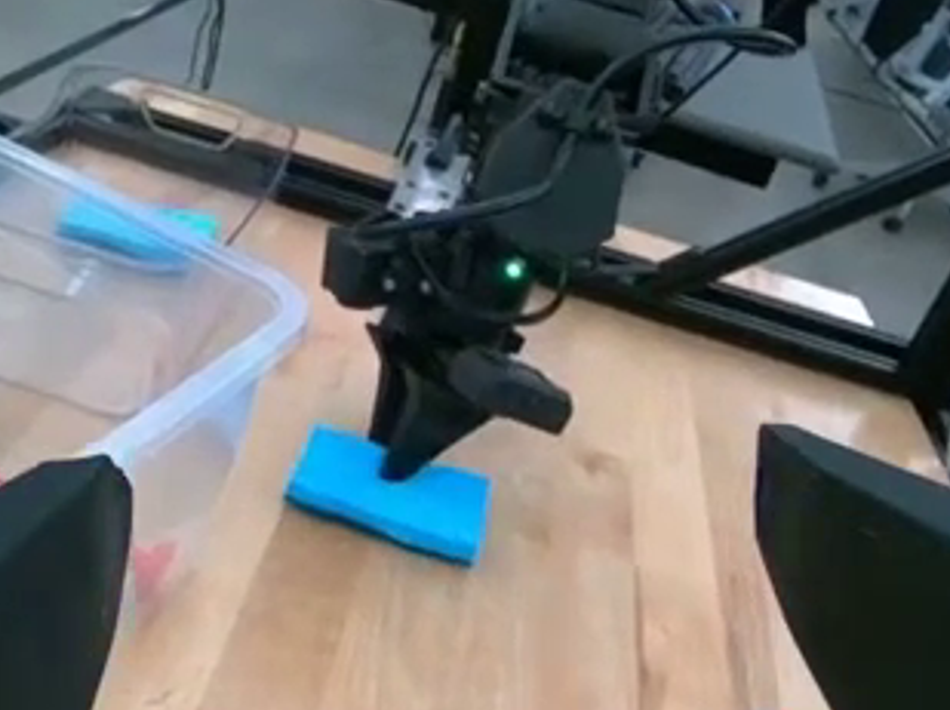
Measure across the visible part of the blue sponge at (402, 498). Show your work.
Physical span: about 10.2 cm
Opposite edges: (297, 464), (485, 525)
Span in pixels = sqrt((485 - 297)^2 + (525 - 464)^2) = 198 px
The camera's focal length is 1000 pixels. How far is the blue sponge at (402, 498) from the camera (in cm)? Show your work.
Depth = focal length * physical span / span in pixels = 1000 * 10.2 / 198 = 51.5 cm
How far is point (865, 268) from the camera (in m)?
3.062
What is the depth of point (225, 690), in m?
0.416
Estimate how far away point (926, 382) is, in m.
0.761
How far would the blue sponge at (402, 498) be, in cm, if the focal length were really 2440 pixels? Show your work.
Depth = focal length * physical span / span in pixels = 2440 * 10.2 / 198 = 125.7 cm
